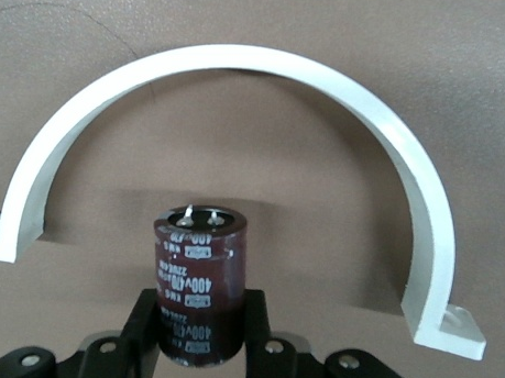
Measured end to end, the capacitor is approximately 2.0 inches.
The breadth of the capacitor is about 1.1 inches.
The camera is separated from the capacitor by 5.0 inches.
